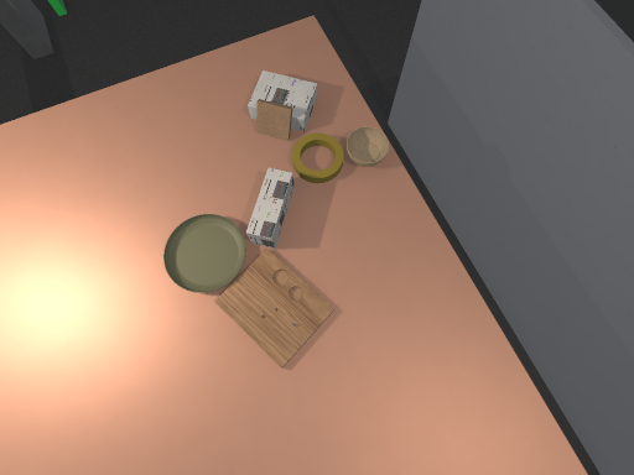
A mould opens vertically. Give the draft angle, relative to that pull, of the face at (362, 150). About 90°
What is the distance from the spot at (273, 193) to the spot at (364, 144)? About 24.7 cm
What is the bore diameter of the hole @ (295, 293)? About 2.8 cm
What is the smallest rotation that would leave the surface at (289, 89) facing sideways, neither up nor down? About 90°
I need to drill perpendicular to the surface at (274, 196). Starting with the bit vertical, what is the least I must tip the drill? About 0°
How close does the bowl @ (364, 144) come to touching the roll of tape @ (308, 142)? About 0.8 cm
